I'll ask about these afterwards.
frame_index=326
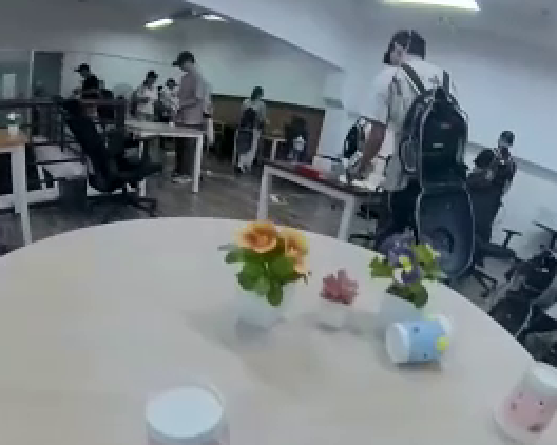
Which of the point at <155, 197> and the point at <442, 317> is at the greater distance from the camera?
the point at <155, 197>

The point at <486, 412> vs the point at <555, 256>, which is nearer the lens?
the point at <486, 412>

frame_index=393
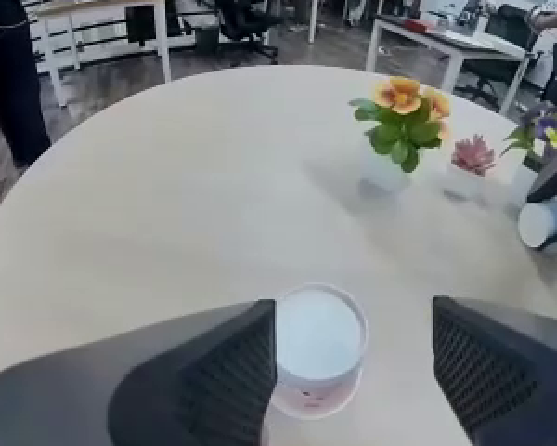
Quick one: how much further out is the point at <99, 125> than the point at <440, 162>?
6.1 cm

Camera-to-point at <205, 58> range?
265.1 cm

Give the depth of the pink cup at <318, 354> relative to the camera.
13.7 cm

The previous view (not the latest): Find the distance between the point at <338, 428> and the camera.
26.9 cm

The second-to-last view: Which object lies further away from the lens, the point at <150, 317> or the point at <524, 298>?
the point at <524, 298>

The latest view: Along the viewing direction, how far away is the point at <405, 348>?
21.0 cm

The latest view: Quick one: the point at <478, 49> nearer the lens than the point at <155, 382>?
no

